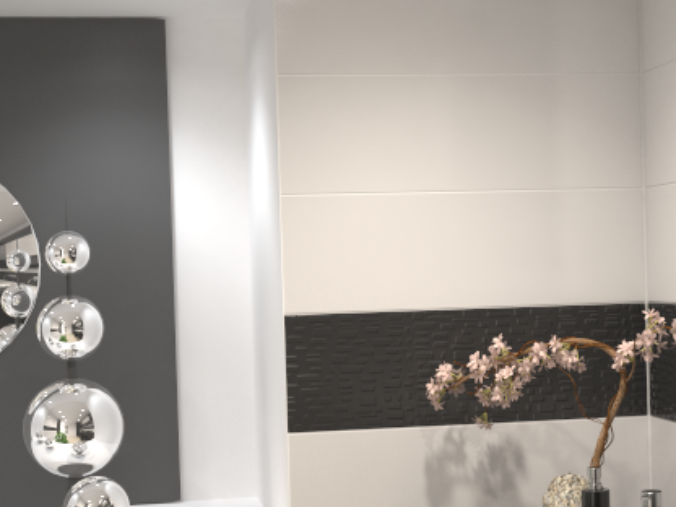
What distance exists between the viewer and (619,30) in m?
3.52

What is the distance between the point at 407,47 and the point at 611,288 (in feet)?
2.51

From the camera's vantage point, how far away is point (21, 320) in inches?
161

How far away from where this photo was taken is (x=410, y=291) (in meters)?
3.43

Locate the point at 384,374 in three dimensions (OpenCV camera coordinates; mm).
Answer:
(111, 288, 3414)

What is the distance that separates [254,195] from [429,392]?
0.95 m

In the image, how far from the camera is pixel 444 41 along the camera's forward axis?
3.45 meters

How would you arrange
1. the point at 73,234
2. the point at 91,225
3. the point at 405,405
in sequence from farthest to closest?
the point at 91,225
the point at 73,234
the point at 405,405

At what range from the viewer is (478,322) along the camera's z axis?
11.3 ft

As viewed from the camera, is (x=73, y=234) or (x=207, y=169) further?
(x=207, y=169)

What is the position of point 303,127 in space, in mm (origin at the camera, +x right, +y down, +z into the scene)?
(-81, -294, 3394)

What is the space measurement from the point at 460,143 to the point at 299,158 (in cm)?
39

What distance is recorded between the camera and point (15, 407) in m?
4.09

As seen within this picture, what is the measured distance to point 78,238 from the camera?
379 cm

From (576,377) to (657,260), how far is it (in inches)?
13.5

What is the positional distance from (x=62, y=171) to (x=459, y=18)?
130cm

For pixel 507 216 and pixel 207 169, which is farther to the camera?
pixel 207 169

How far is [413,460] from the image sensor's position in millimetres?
3421

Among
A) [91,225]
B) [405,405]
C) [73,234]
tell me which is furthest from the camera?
[91,225]

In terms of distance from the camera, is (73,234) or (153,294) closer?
(73,234)

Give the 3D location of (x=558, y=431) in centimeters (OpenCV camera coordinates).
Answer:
(54, 43, 348)

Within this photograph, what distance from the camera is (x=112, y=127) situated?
4.14m

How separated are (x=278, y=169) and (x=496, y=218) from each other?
54 cm
